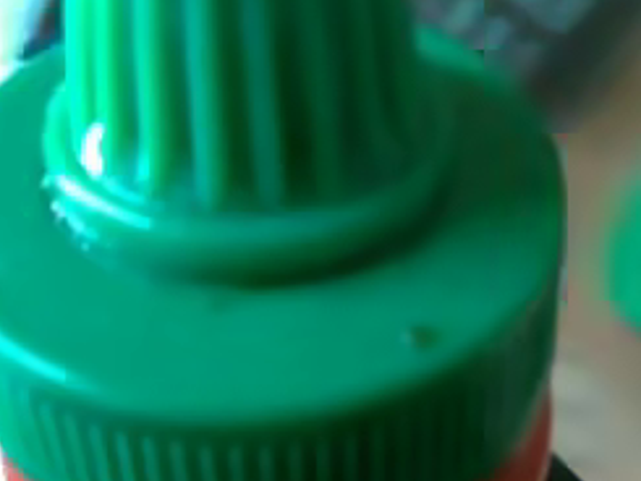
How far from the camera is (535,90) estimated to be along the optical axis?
0.486 metres

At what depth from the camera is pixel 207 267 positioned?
58 mm

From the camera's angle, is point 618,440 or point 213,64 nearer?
point 213,64

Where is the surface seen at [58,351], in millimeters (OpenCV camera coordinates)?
(-17, 7, 55)

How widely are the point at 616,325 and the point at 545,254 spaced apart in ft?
0.946

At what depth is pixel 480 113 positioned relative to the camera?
0.069 metres

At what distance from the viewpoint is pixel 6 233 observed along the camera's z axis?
61 millimetres

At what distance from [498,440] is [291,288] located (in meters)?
0.019

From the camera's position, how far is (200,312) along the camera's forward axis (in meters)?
0.057

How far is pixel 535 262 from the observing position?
2.39 inches

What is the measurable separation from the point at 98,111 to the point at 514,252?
0.102ft

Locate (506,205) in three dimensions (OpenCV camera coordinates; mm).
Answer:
(14, -3, 63)

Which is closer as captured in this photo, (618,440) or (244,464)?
(244,464)

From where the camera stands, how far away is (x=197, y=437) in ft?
0.174

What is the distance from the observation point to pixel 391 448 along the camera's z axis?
0.185ft

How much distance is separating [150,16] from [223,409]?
26mm

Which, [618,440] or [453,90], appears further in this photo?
[618,440]
